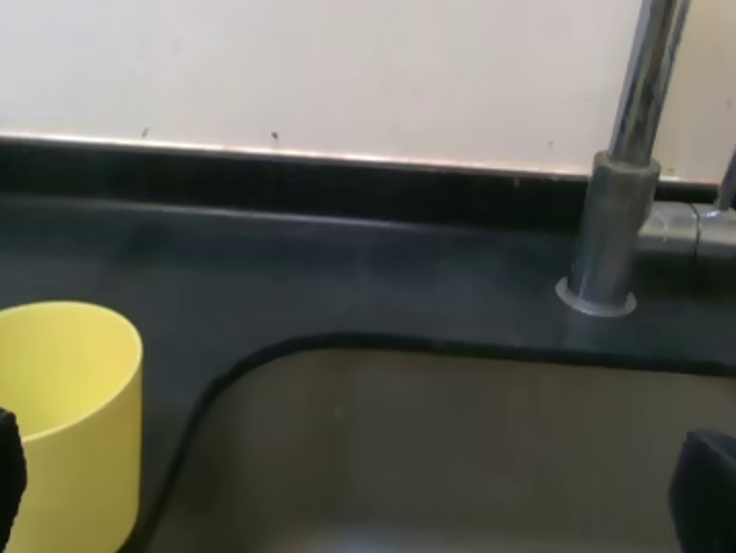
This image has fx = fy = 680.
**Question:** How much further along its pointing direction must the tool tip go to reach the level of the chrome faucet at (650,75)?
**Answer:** 28.0 centimeters or so.

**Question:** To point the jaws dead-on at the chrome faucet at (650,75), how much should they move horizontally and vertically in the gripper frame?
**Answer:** Move the gripper 15.1 centimeters right and 2.5 centimeters down.

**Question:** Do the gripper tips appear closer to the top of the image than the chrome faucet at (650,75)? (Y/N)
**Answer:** N.

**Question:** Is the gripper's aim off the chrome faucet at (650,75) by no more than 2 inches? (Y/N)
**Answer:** N

